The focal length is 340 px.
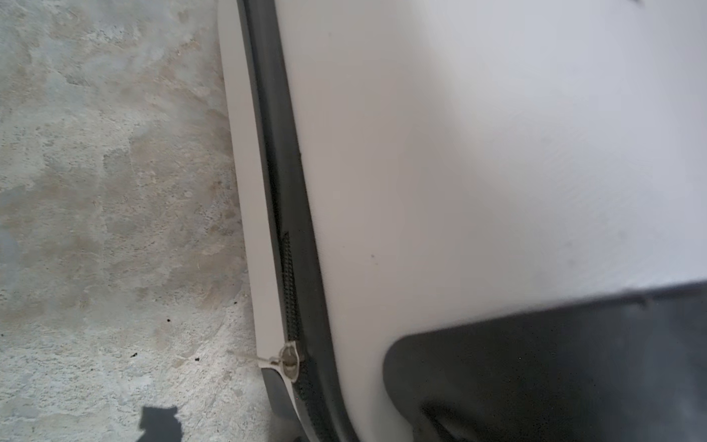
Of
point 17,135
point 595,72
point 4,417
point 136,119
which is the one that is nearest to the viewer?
point 595,72

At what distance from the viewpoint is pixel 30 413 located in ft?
0.51

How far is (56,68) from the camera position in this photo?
0.21m

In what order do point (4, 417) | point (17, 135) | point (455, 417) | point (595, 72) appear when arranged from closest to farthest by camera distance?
point (455, 417) < point (595, 72) < point (4, 417) < point (17, 135)

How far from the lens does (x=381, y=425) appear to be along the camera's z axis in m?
0.10

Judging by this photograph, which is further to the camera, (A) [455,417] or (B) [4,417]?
(B) [4,417]

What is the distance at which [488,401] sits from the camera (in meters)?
0.08

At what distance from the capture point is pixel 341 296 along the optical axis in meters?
0.11

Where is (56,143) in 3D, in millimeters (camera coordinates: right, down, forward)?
(-200, -50, 200)

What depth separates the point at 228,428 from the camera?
0.21 meters

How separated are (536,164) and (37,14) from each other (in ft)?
1.07

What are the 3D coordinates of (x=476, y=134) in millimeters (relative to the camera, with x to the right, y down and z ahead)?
(31, -21, 94)

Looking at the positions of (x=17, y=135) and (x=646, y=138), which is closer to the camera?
(x=646, y=138)

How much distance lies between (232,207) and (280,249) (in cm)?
13.0

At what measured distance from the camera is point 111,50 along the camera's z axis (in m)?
0.24

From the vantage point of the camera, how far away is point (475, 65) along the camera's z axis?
0.10 metres

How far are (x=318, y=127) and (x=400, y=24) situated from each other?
39 millimetres

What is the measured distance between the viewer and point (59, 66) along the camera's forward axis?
0.704ft

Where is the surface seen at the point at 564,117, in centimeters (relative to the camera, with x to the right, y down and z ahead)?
(5.3, -2.5, 9.8)

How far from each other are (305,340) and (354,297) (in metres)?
0.03

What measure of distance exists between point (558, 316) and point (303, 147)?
91 millimetres

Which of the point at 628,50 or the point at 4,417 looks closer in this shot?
the point at 628,50

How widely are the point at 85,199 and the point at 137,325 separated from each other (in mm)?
86
